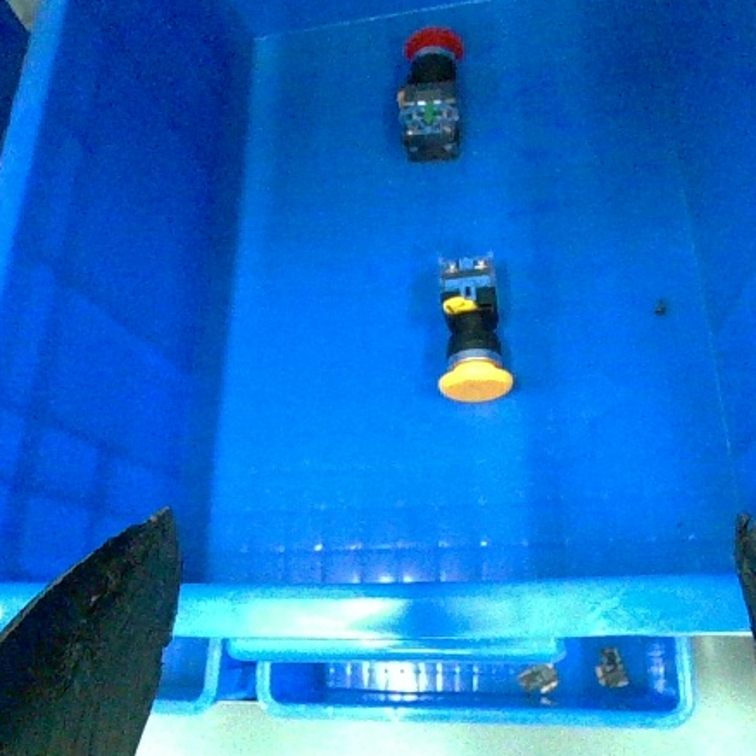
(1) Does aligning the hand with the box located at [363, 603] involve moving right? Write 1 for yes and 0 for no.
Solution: 0
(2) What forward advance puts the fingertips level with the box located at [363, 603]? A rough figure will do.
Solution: around 7 centimetres
